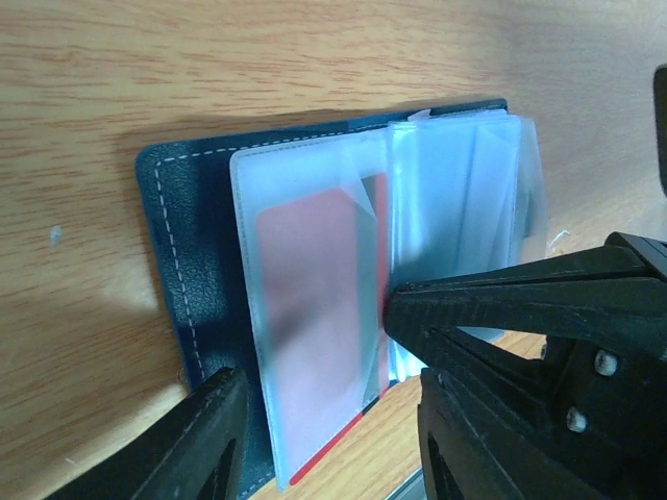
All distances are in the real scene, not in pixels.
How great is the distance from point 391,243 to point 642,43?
30.0 cm

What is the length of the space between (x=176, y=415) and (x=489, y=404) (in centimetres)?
9.8

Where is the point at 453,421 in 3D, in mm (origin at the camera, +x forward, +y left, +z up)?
(73, -22, -32)

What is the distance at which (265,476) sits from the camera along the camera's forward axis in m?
0.12

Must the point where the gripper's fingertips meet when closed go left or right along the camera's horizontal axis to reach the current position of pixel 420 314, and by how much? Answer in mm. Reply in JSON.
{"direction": "right", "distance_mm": 29}

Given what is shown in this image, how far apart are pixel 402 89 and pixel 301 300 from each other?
0.08m

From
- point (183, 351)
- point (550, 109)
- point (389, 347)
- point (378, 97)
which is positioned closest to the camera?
point (183, 351)

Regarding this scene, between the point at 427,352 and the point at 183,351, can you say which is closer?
the point at 183,351

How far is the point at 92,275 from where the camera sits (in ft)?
0.28

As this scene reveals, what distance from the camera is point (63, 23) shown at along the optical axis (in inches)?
2.87

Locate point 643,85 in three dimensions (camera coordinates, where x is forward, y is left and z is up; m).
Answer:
(0.318, -0.246, 0.127)

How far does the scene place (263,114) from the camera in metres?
0.10

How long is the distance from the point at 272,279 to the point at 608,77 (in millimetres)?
280

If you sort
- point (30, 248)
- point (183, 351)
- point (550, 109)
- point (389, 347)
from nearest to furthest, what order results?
point (30, 248) → point (183, 351) → point (389, 347) → point (550, 109)

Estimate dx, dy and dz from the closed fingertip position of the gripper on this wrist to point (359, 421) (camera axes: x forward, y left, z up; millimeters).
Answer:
(60, -10, -33)

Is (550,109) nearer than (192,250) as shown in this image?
No

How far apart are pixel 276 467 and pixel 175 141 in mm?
93

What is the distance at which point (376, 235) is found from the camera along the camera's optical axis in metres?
0.13

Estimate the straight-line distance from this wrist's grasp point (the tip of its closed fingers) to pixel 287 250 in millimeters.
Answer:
36

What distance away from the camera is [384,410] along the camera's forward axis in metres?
0.17

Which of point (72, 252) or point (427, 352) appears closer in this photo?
point (72, 252)

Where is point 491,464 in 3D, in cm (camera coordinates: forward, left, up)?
(5.8, -2.3, -3.1)

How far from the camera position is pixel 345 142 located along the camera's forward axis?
11.2cm

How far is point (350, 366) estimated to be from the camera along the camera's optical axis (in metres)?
0.13

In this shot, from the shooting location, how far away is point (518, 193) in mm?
170

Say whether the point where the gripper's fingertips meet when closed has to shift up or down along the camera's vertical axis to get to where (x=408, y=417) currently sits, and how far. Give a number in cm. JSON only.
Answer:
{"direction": "down", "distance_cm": 4.1}

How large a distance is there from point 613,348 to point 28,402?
0.449 feet
